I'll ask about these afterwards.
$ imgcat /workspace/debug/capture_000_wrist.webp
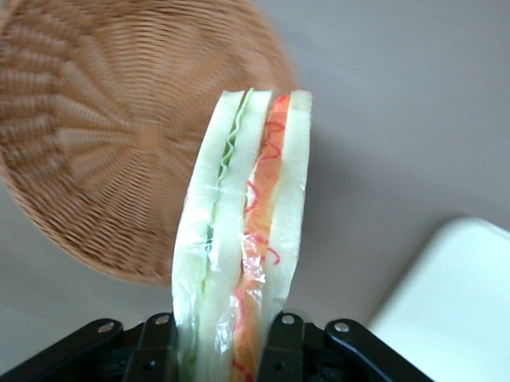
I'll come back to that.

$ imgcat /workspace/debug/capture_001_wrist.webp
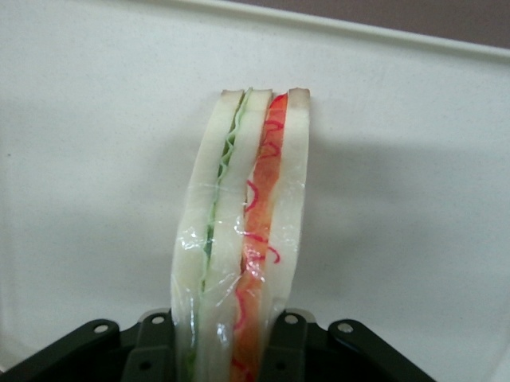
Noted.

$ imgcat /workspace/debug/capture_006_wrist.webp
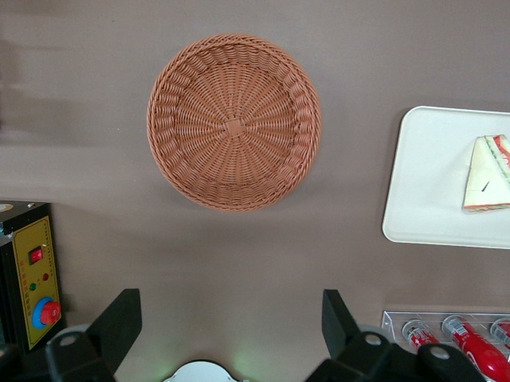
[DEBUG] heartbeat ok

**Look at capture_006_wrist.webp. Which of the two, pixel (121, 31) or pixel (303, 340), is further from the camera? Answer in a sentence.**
From the camera's viewpoint, the farther of pixel (121, 31) and pixel (303, 340) is pixel (303, 340).

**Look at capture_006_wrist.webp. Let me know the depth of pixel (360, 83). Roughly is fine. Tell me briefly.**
The scene depth at pixel (360, 83) is 55 centimeters.

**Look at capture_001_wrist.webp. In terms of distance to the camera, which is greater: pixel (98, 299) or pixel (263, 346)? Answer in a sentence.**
Comparing pixel (98, 299) with pixel (263, 346), the object at greater depth is pixel (98, 299).

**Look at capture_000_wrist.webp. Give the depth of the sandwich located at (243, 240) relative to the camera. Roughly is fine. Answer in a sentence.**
Measured from the camera, the sandwich located at (243, 240) is 12 centimeters away.

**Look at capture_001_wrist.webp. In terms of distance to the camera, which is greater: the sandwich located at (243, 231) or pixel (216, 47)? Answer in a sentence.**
Seen from the camera, of the sandwich located at (243, 231) and pixel (216, 47) the further one is pixel (216, 47).

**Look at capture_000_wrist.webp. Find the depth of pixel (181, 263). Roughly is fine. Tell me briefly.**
The distance from the camera to pixel (181, 263) is 12 centimeters.

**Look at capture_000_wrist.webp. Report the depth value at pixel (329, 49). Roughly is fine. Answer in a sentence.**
The estimated depth of pixel (329, 49) from the camera is 28 centimeters.

